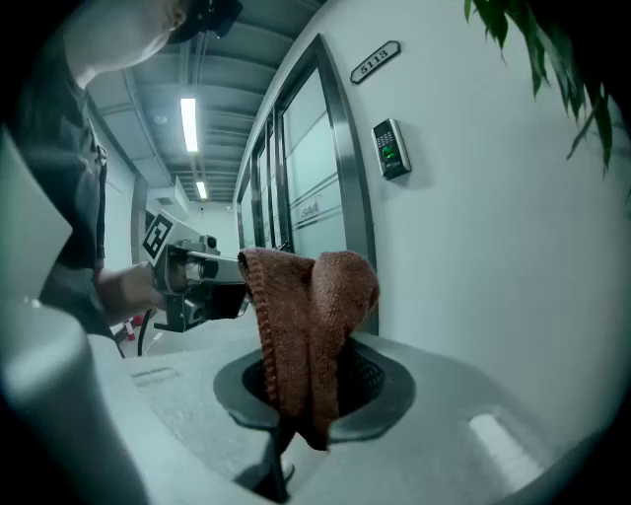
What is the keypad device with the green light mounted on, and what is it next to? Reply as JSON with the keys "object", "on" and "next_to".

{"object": "keypad device", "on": "wall", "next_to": "door"}

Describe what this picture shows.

In an indoor corridor with a glass-paneled door and a wall keypad, a brown cloth hangs at a dark gripper while a person on the left holds another gripper device with a black-and-white marker.

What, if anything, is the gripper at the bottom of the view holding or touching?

It is touching a reddish-brown cloth that hangs between its dark jaws.

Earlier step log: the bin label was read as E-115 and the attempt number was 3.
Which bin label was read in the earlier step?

E-115

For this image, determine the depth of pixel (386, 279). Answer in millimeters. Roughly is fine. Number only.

455

